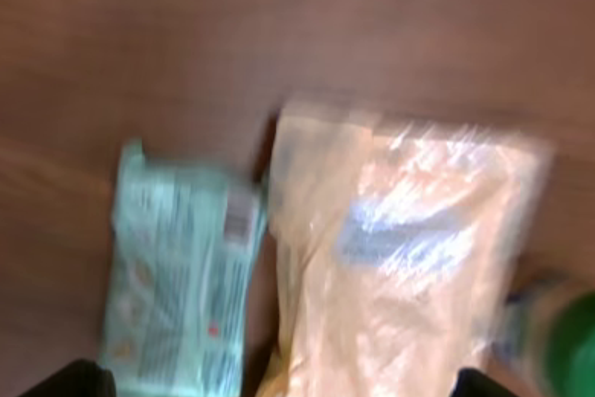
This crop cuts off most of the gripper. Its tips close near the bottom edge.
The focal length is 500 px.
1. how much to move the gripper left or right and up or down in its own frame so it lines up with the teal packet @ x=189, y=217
Left: 4.3 cm, then down: 3.6 cm
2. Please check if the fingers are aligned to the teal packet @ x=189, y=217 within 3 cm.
No
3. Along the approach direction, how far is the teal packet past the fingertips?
14.5 cm
